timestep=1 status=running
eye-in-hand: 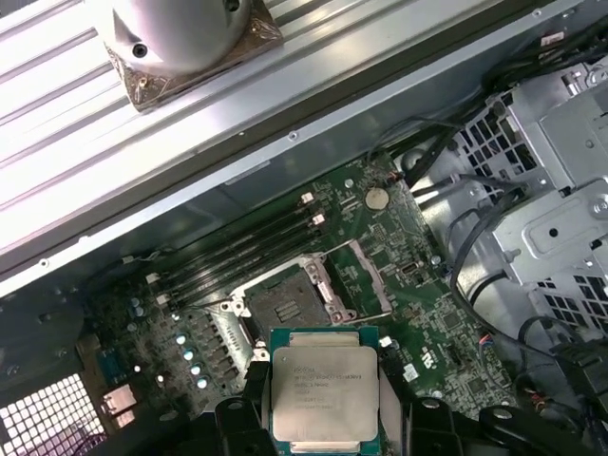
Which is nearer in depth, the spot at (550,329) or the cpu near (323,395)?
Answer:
The cpu near (323,395), it seems.
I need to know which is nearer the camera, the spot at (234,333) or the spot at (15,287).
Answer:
Pretty sure it's the spot at (15,287).
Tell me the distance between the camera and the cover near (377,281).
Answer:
Estimated at 12.6 inches.
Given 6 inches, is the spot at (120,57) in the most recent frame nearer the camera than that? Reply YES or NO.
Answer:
NO
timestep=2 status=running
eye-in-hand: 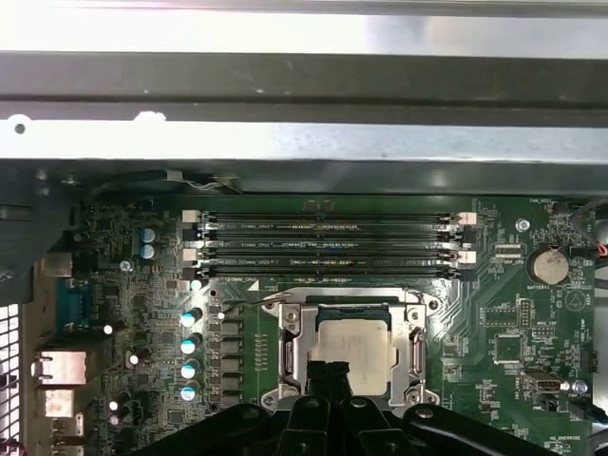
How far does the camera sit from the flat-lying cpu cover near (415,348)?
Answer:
8.3 inches, roughly.
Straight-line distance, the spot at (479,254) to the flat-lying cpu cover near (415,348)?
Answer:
Around 2.6 inches, point to point.
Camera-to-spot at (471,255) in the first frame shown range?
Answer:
The depth is 13.4 inches.
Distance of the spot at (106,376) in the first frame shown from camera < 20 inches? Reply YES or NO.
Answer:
YES
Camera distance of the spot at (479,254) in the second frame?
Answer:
Depth: 8.6 inches.
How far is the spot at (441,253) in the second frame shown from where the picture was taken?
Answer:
Maybe 8.4 inches.
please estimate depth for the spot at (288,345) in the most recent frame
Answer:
Roughly 8.3 inches from the viewpoint.
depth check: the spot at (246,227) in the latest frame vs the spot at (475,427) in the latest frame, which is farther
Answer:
The spot at (246,227) in the latest frame, I'd say.
